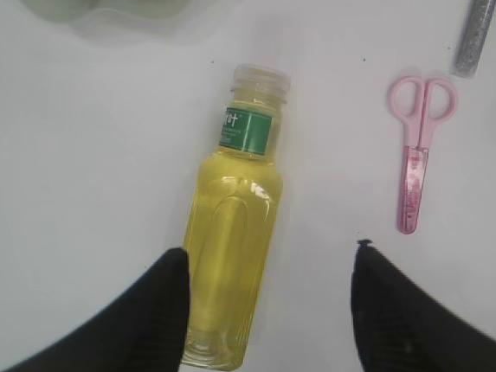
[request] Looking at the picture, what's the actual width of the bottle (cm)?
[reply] 5.8
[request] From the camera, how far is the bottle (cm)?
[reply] 28.2
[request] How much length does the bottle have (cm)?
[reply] 20.6
